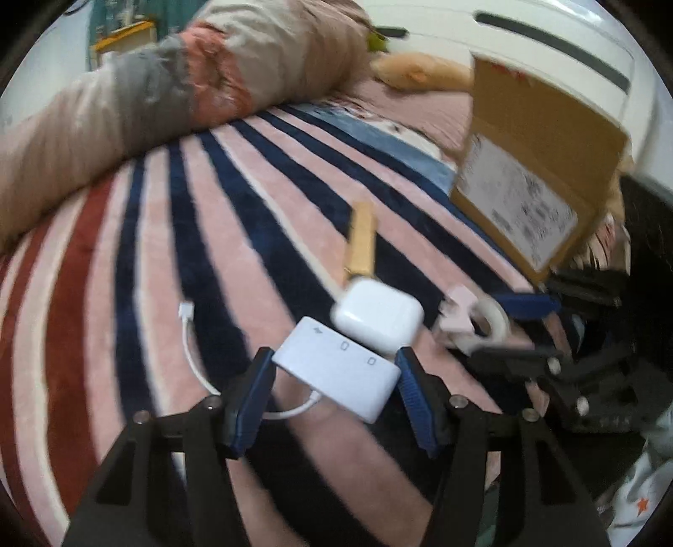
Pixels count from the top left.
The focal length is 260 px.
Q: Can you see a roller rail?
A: no
Q: Give the pixel coordinates of a white adapter hub.
A: (x=337, y=373)
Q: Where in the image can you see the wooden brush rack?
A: not in this picture
Q: i need the depth for the white charger block near (x=379, y=322)
(in mm)
A: 149
